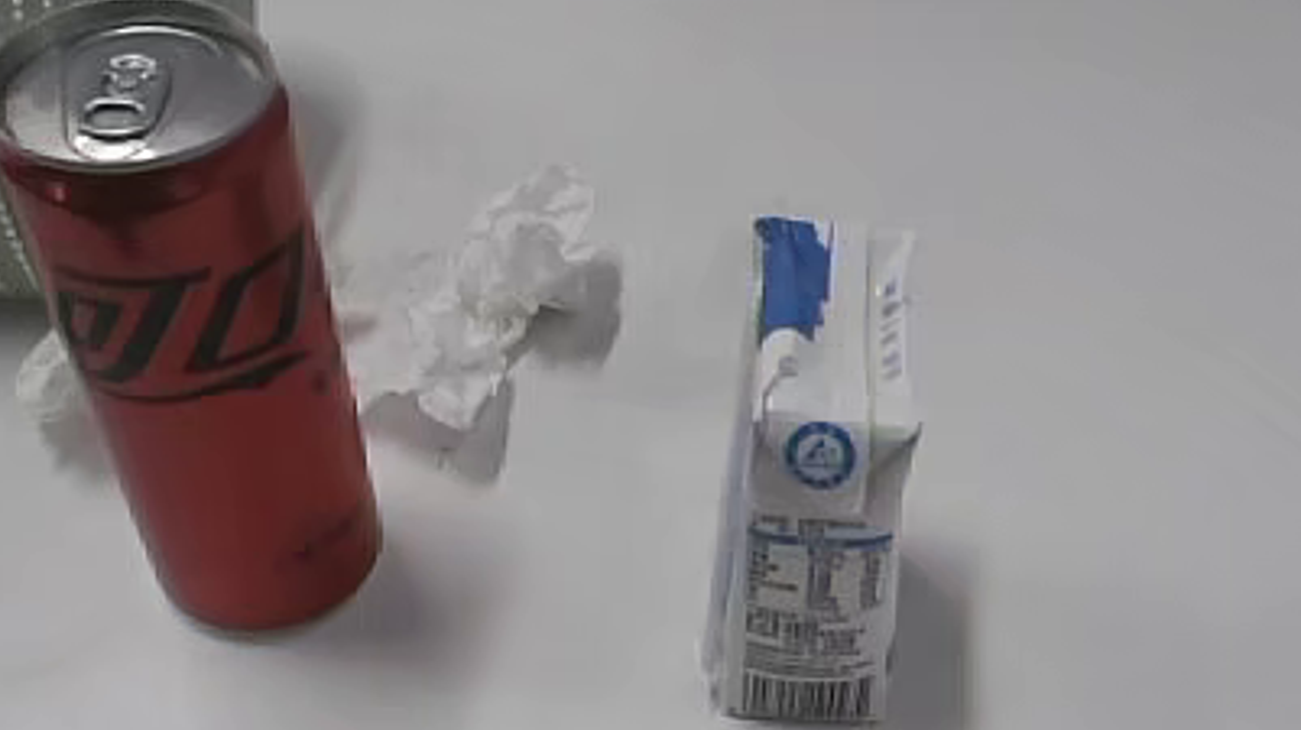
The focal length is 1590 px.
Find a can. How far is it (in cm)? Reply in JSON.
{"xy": [134, 111], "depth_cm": 29.6}
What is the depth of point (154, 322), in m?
0.31
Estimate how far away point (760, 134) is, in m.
0.54
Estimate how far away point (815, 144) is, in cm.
53.8
